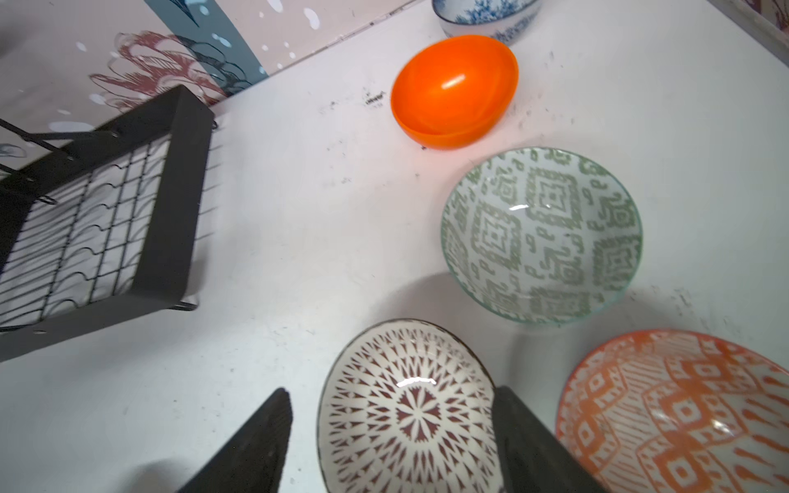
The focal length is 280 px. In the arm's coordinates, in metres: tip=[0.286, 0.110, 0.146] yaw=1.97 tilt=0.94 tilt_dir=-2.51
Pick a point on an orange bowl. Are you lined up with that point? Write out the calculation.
Orange bowl: at (453, 91)
Where the gripper would land if lowered straight down: (444, 391)
Offset right in the image: about 0.030 m
Offset up in the image: about 0.254 m
Image right, in the arm's axes = (cos(yaw), sin(yaw)) = (cos(1.97), sin(1.97)) = (-0.389, 0.921)
Image up, in the arm's axes = (-sin(yaw), cos(yaw)) = (-0.921, -0.389)
Move = offset right * image right + offset up * image up = 0.030 * (-0.389, 0.921) + 0.254 * (-0.921, -0.389) = (-0.246, -0.071) m
Goal = tip + move = (0.286, 0.110) + (-0.246, -0.071) = (0.040, 0.039) m
Length of the move = sqrt((-0.246)^2 + (-0.071)^2) = 0.256 m
Lined up (within 0.02 m)? 0.256 >= 0.02, so no
